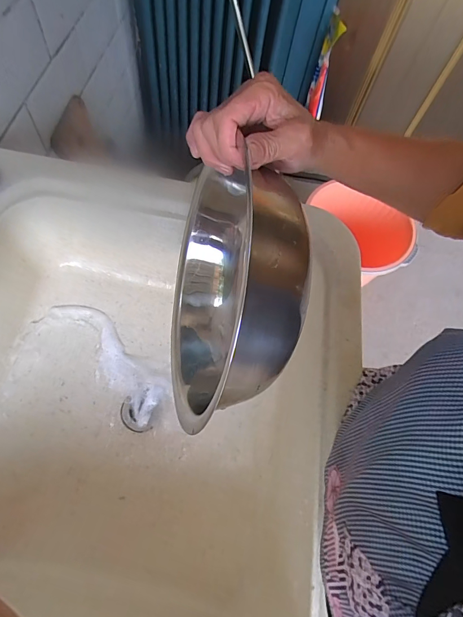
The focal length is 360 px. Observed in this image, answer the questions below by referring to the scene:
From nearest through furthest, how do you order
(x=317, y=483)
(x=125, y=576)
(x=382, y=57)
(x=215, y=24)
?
(x=317, y=483)
(x=125, y=576)
(x=215, y=24)
(x=382, y=57)

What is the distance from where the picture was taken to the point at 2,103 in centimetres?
55.4

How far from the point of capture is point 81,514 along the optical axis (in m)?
0.508

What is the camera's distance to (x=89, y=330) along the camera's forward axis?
1.997 ft

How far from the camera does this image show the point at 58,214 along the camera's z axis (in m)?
0.514

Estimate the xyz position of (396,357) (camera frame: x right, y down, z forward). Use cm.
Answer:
(60.3, 17.7, 137.1)

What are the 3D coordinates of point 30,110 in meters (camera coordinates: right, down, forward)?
(-0.370, -0.365, 0.627)

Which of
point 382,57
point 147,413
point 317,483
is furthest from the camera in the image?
point 382,57

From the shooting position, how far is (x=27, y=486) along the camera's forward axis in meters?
0.510

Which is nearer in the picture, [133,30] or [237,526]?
[237,526]

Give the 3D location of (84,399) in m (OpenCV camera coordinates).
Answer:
(-0.236, 0.144, 0.579)

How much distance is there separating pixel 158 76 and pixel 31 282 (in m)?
0.850

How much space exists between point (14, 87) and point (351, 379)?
698 mm

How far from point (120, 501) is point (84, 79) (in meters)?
0.856

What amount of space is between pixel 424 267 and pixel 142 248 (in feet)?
3.672

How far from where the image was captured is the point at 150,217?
49.9cm

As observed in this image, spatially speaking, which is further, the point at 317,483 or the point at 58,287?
the point at 58,287

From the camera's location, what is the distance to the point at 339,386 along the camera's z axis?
0.422 metres

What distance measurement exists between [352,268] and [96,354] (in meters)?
0.424

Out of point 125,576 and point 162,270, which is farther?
point 162,270

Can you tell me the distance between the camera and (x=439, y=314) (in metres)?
1.387

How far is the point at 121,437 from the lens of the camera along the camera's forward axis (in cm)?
56.9

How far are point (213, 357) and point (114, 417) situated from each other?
0.977 feet
